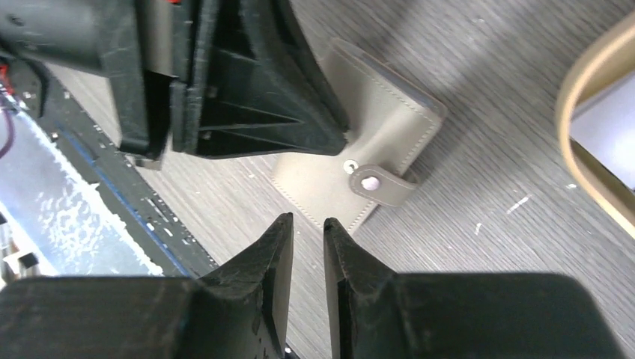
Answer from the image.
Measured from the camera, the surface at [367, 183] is 0.176 m away.
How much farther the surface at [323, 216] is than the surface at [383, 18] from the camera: 0.041 m.
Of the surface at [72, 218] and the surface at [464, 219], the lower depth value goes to the surface at [464, 219].
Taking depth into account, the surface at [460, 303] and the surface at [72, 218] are 0.607 m apart.
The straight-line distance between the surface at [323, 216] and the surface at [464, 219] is 0.087 m.
